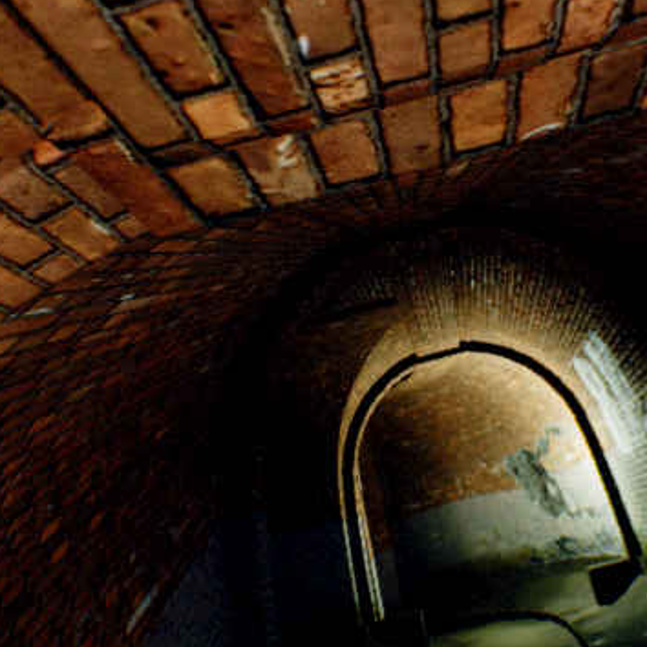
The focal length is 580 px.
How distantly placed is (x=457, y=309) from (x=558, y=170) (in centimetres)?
624

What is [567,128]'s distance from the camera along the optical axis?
107cm

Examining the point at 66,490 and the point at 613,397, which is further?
the point at 613,397

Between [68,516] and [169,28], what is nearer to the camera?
[169,28]

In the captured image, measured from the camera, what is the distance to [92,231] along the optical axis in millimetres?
1126

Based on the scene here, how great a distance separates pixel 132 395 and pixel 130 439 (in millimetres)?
426

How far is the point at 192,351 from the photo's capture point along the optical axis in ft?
13.9

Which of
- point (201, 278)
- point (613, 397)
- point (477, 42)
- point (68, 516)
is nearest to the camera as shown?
point (477, 42)

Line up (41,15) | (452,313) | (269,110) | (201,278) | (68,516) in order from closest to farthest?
(41,15)
(269,110)
(201,278)
(68,516)
(452,313)

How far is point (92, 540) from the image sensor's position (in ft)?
11.7

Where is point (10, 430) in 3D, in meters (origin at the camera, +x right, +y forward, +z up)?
(-1.13, 2.37, -0.37)

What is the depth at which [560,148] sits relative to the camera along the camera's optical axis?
249 centimetres

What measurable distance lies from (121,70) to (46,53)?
16cm

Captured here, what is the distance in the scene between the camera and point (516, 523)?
13148 mm

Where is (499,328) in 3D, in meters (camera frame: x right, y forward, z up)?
(3.06, 9.74, -0.05)

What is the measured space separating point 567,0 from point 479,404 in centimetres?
1323

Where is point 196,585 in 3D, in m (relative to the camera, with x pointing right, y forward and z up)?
(-0.92, 4.84, -1.97)

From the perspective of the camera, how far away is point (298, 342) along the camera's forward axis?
9069 millimetres

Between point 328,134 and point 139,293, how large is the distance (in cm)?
162

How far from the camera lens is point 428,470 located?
47.9 ft

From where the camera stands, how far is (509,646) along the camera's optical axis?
8.96 metres

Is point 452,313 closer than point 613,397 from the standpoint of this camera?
No

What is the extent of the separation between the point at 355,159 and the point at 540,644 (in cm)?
939
